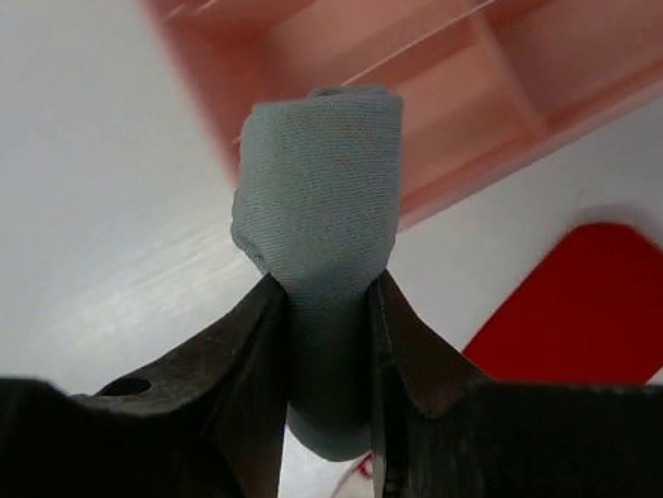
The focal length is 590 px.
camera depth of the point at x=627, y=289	11 inches
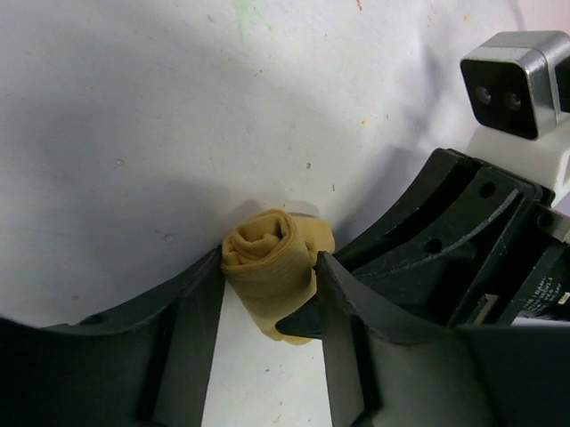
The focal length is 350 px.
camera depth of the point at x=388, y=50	7 inches
